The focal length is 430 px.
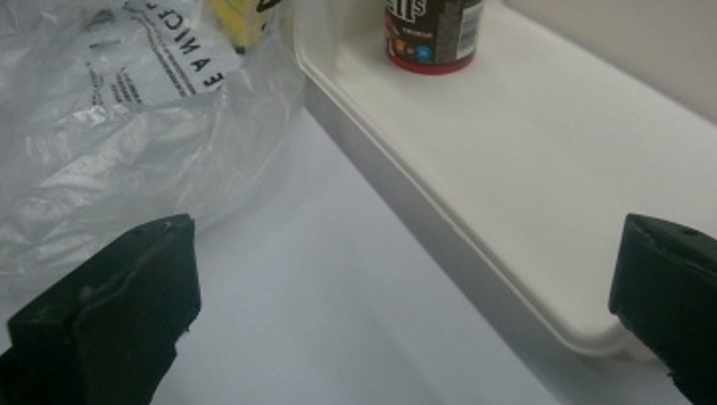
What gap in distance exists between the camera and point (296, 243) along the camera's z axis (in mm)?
208

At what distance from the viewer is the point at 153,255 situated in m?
0.07

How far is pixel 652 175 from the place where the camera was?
227mm

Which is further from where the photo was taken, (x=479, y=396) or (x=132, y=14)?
(x=132, y=14)

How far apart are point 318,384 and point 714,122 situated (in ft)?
0.89

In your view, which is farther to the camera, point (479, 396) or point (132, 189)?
point (132, 189)

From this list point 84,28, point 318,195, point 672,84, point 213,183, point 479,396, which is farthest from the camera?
point 84,28

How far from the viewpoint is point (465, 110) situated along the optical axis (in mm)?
268

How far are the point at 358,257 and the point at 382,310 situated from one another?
29 millimetres

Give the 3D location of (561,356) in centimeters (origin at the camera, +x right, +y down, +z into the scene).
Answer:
(8.2, 6.2, 17.2)

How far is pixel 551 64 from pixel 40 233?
1.009 feet

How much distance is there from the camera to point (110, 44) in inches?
12.45

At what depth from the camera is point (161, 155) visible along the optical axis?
21.0 cm

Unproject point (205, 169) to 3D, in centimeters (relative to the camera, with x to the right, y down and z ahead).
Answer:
(-6.5, -1.4, 18.6)

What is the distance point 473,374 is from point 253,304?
96 millimetres

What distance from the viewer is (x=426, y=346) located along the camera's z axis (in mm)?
176

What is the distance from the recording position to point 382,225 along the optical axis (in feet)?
0.70

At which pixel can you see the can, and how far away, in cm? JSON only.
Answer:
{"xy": [437, 14], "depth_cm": 25.7}
